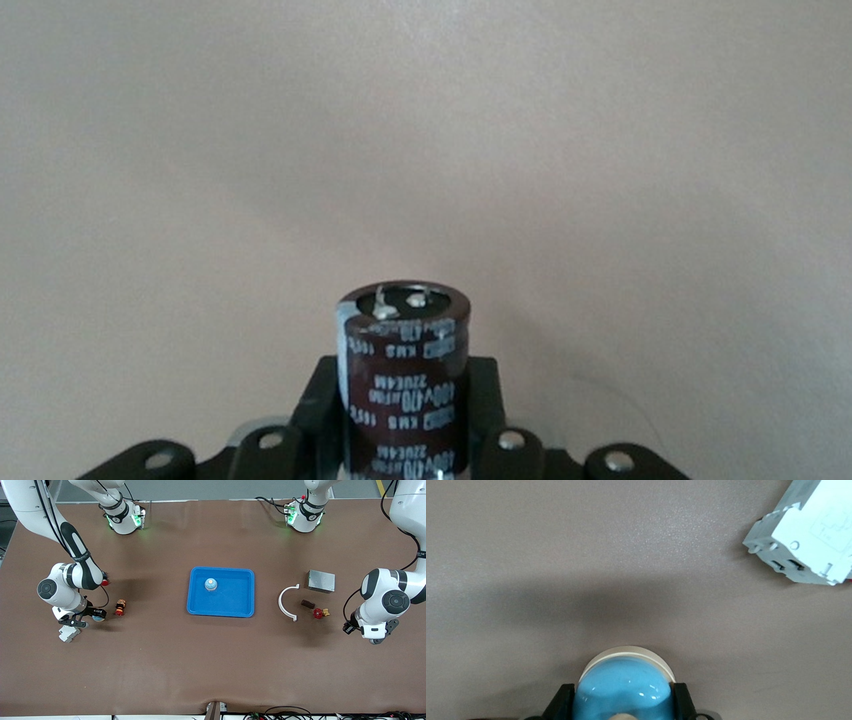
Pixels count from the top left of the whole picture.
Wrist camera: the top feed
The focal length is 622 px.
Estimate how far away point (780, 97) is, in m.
0.226
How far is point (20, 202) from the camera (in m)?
0.280
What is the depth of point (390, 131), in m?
0.250
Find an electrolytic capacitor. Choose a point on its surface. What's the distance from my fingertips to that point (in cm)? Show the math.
Where the fingertips would meet: at (405, 413), depth: about 16.4 cm
Electrolytic capacitor: at (402, 385), depth: about 13.2 cm
Forward = object depth - fingertip depth = 13.2 - 16.4 = -3.2 cm
Right of the fingertips: about 0.1 cm
Down from the fingertips: about -1.8 cm
Distance = sqrt(forward^2 + right^2 + down^2) = sqrt((-3.2)^2 + 0.1^2 + (-1.8)^2) = 3.7 cm
